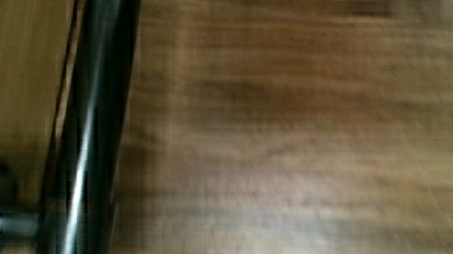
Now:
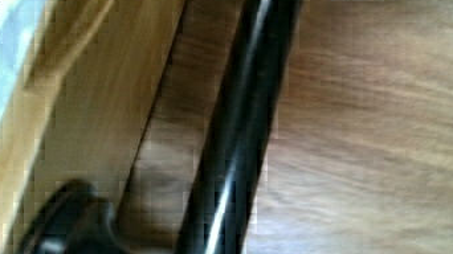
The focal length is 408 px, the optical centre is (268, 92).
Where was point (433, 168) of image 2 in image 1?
[295, 89]
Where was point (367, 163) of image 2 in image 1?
[235, 95]
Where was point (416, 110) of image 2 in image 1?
[275, 41]
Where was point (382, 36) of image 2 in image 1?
out of view
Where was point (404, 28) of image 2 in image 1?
out of view
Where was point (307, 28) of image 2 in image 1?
out of view
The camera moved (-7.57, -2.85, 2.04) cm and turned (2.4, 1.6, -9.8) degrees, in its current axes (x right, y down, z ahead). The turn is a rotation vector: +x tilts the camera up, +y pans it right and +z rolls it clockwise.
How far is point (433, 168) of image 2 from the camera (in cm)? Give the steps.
Same point in image 1: (295, 89)
Lens distortion: small
Without the rotation = (295, 89) rotated by (-2.4, -1.6, 9.8) degrees = (282, 110)
Disparity in x = 282 - 433 = -151 px
Pixels from centre = 282 - 268 = 14 px
Depth = (focal length * move right - pixels from centre * move ahead) / disparity = (408 * (-7.57) - 14 * 2.04) / (-151) = (-3088.56 - 28.56) / (-151) = -3117.12 / (-151) = 20.6 cm
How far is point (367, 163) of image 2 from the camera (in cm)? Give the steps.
Same point in image 1: (235, 95)
Lens distortion: small
Without the rotation = (235, 95) rotated by (-2.4, -1.6, 9.8) degrees = (222, 105)
Disparity in x = 222 - 367 = -145 px
Pixels from centre = 222 - 268 = -46 px
Depth = (focal length * move right - pixels from centre * move ahead) / disparity = (408 * (-7.57) - (-46) * 2.04) / (-145) = (-3088.56 - (-93.84)) / (-145) = -2994.72 / (-145) = 20.7 cm
